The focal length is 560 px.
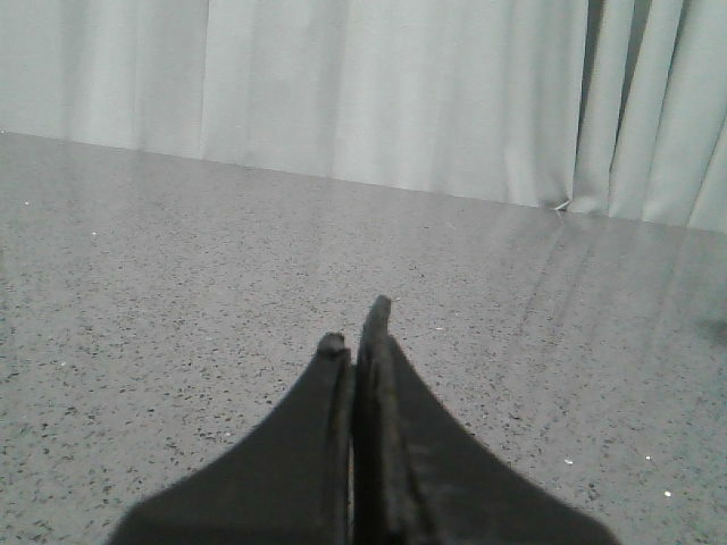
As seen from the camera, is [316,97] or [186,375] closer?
[186,375]

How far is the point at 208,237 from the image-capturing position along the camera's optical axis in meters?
0.49

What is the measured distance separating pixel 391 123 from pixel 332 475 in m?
0.72

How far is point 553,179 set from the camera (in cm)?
78.6

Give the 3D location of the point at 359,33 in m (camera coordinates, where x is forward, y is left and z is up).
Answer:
(0.722, 0.006, 0.276)

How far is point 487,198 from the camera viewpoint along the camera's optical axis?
799 millimetres

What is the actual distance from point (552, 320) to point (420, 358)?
5.42 inches

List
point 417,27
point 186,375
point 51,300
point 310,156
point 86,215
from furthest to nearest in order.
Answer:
point 310,156, point 417,27, point 86,215, point 51,300, point 186,375

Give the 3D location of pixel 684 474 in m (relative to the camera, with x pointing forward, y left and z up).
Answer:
(0.270, -0.154, -0.109)

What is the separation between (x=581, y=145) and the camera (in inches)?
30.22

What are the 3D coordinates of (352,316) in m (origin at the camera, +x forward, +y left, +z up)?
(0.382, 0.008, -0.047)

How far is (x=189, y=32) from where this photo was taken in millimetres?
718

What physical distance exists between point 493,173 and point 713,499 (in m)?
0.57

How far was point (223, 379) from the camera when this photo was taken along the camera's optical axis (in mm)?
290

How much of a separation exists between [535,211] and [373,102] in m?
0.27

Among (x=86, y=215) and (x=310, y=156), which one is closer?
(x=86, y=215)

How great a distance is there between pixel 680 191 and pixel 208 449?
0.78m

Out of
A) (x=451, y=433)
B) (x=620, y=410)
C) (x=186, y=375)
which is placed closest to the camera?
(x=451, y=433)

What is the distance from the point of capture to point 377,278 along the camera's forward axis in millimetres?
454

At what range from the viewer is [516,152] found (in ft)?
2.53

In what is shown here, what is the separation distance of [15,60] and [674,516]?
845 mm

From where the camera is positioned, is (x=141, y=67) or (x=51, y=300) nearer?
(x=51, y=300)

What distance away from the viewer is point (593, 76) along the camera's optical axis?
738 mm
